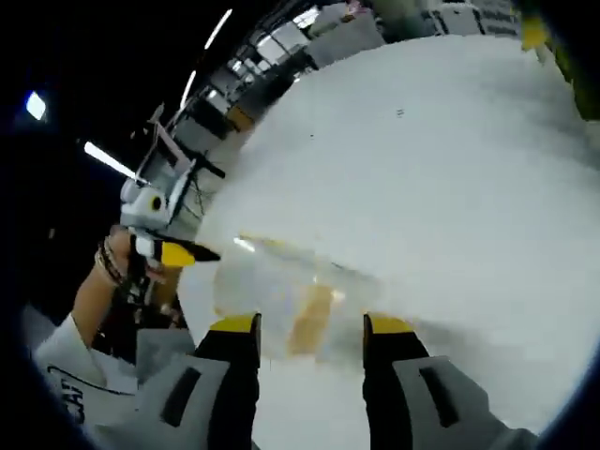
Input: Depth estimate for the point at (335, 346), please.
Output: Estimated at 0.186m.
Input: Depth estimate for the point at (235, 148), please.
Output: Estimated at 4.379m.
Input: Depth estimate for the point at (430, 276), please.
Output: Estimated at 0.158m.
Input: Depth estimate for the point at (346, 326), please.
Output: Estimated at 0.190m.
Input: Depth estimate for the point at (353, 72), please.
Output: Estimated at 0.515m.
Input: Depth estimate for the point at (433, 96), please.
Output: Estimated at 0.248m.
